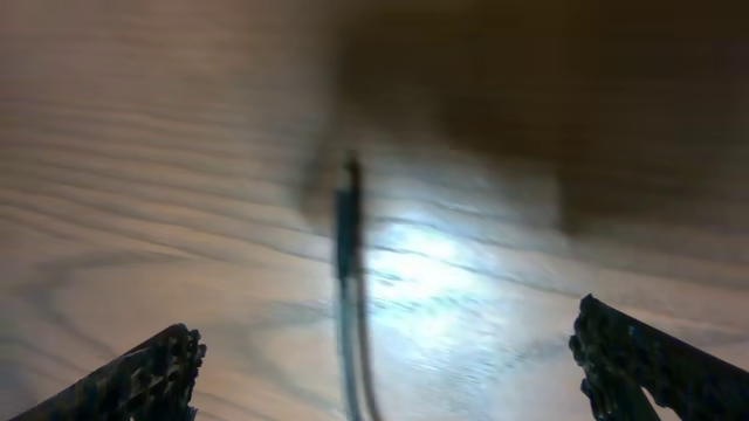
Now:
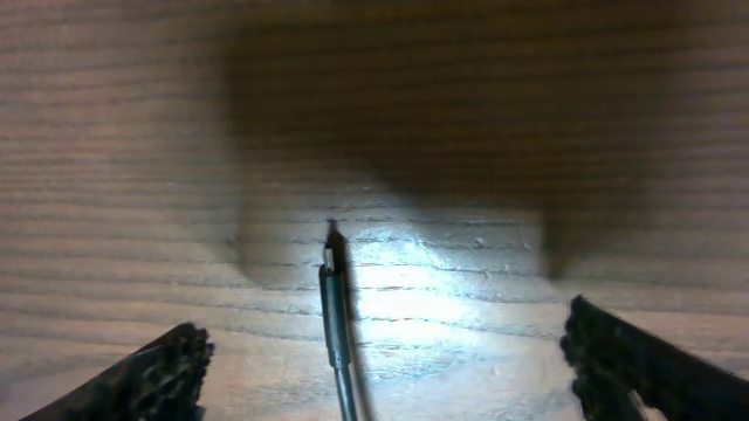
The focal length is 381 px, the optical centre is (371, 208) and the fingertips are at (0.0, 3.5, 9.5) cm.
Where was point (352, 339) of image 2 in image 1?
[358, 264]
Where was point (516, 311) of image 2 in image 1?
[513, 257]
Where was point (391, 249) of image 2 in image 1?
[403, 184]
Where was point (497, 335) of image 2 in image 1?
[489, 278]
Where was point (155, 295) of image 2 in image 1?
[202, 204]
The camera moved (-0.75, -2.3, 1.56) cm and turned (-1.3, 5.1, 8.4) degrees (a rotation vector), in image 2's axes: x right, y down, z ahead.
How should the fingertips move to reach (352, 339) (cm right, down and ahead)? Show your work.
Match in image 1: (358, 264)
Lens distortion: small
Without the rotation = (358, 264) rotated by (1.3, -5.1, -8.4) degrees = (332, 259)
Parallax in y = 259 − 339 = -80 px
Pixels from centre = 259 − 208 = 51 px
Depth = (focal length × move down − pixels from centre × move ahead) / parallax = (381 × (-2.3) − 51 × 1.56) / (-80) = (-876.3 − 79.56) / (-80) = -955.86 / (-80) = 11.9 cm
Right of the camera = (x − centre x) × depth / focal length = (352 − 371) × 11.9 / 381 = -0.6 cm
Down from the camera = (y − centre y) × depth / focal length = (339 − 208) × 11.9 / 381 = 4.1 cm
From the fingertips = (right, down, depth) − fingertips = (-0.6, 4.1, 11.9) − (0.0, 3.5, 9.5) = (-0.6, 0.6, 2.4) cm
Would closing now pinch that exact spot? no
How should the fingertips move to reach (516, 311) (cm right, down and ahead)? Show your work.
Match in image 1: (513, 257)
Lens distortion: small
Without the rotation = (513, 257) rotated by (1.3, -5.1, -8.4) degrees = (480, 229)
Parallax in y = 229 − 311 = -82 px
Pixels from centre = 229 − 208 = 21 px
Depth = (focal length × move down − pixels from centre × move ahead) / parallax = (381 × (-2.3) − 21 × 1.56) / (-82) = (-876.3 − 32.76) / (-82) = -909.06 / (-82) = 11.1 cm
Right of the camera = (x − centre x) × depth / focal length = (516 − 371) × 11.1 / 381 = 4.2 cm
Down from the camera = (y − centre y) × depth / focal length = (311 − 208) × 11.1 / 381 = 3.0 cm
From the fingertips = (right, down, depth) − fingertips = (4.2, 3.0, 11.1) − (0.0, 3.5, 9.5) = (4.2, -0.5, 1.6) cm
Would closing now pinch that exact spot? no
